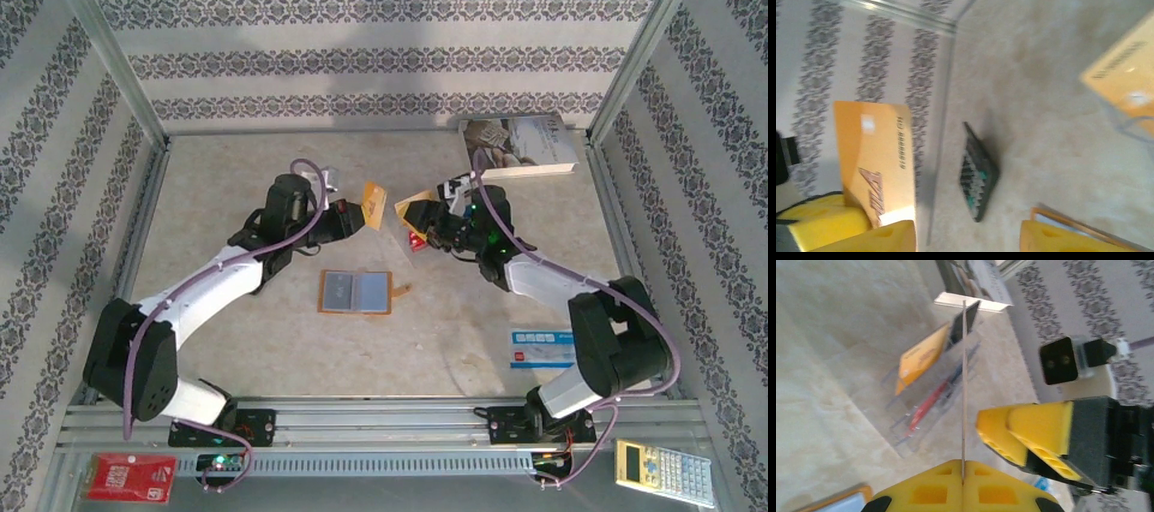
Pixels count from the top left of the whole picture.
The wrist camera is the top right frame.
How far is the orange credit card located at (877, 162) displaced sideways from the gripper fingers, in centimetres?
left by 5
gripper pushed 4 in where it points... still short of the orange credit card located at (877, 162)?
no
